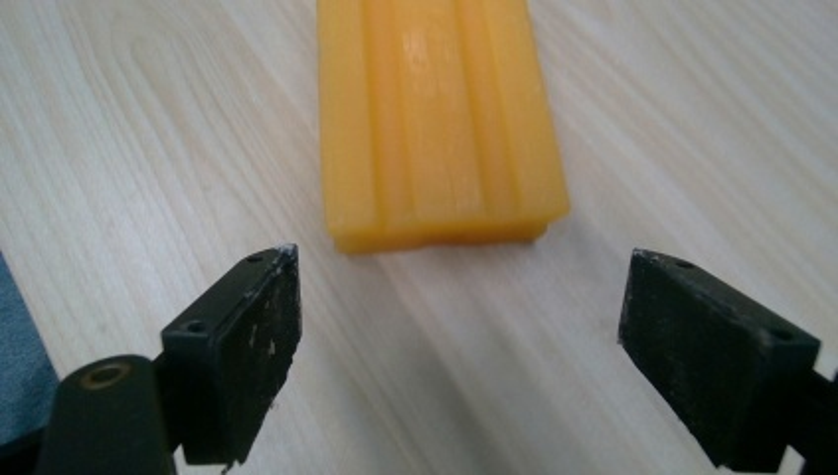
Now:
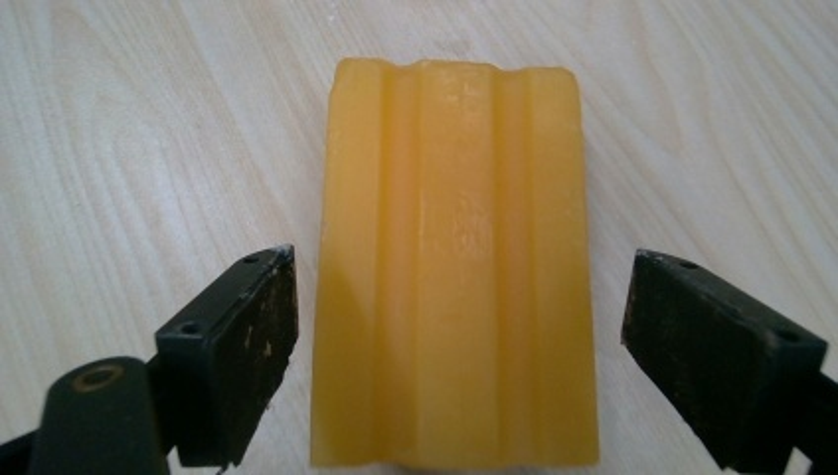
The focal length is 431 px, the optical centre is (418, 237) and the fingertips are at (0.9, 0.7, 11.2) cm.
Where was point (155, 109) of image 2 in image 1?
[163, 19]
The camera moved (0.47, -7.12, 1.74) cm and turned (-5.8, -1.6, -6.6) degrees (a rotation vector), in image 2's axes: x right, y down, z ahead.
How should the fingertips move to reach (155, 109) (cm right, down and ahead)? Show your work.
Same point in image 1: (163, 19)
Lens distortion: small
With the camera's turn undone = (163, 19) rotated by (5.8, 1.6, 6.6) degrees = (194, -64)
Parallax in y = -64 − 109 = -173 px
Pixels from centre = -64 − 237 = -301 px
Depth = (focal length × move down − pixels from centre × move ahead) / parallax = (431 × (-7.12) − (-301) × 1.74) / (-173) = (-3068.72 − (-523.74)) / (-173) = -2544.98 / (-173) = 14.7 cm
Right of the camera = (x − centre x) × depth / focal length = (155 − 418) × 14.7 / 431 = -9.0 cm
Down from the camera = (y − centre y) × depth / focal length = (109 − 237) × 14.7 / 431 = -4.4 cm
Offset = (right, down, depth) − fingertips = (-9.0, -4.4, 14.7) − (0.9, 0.7, 11.2) = (-9.9, -5.1, 3.5) cm
Would closing now pinch that exact spot? no
